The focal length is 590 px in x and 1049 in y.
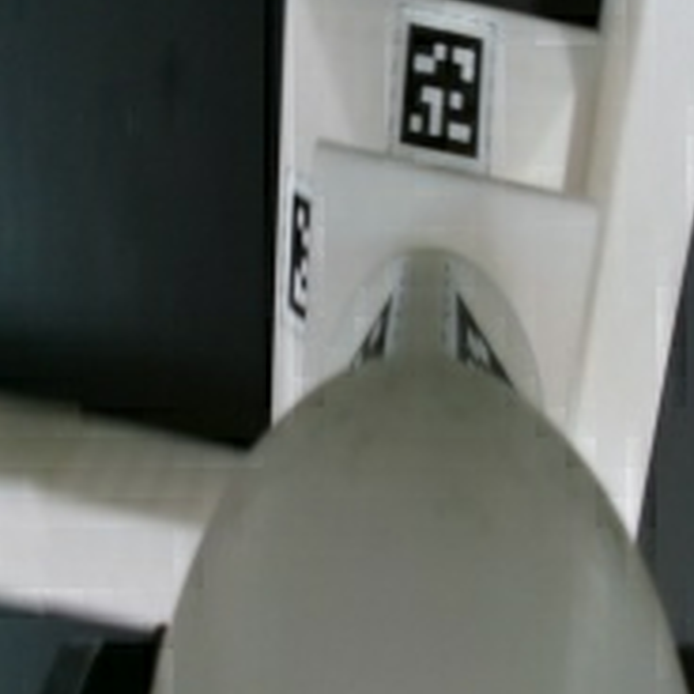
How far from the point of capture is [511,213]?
0.12m

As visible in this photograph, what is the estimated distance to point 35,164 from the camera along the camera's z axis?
0.615ft

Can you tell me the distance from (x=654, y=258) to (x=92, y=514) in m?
0.16

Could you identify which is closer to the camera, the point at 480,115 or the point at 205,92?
the point at 480,115

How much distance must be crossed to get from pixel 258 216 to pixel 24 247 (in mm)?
76

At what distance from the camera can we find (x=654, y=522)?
19.5 centimetres

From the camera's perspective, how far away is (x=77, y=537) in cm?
17.6

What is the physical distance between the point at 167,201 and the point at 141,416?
44 mm

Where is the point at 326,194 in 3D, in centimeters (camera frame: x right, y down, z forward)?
(-0.4, -1.7, 11.9)

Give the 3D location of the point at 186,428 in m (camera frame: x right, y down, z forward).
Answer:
(-0.054, 0.015, 0.202)

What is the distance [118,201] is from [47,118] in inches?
0.96

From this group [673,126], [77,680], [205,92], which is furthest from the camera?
[205,92]

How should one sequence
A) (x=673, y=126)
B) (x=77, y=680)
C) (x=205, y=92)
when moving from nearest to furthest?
(x=77, y=680)
(x=673, y=126)
(x=205, y=92)

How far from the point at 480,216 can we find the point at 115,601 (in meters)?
0.13

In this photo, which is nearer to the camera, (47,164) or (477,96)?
(477,96)

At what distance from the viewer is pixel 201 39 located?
176 millimetres

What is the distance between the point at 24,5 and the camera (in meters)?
0.18

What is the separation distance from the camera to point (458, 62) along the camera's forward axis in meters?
0.16

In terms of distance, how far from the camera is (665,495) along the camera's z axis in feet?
0.63

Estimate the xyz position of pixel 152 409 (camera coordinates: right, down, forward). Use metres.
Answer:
(-0.065, 0.012, 0.201)

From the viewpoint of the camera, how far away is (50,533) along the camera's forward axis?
177 millimetres

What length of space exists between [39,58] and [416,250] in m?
0.13
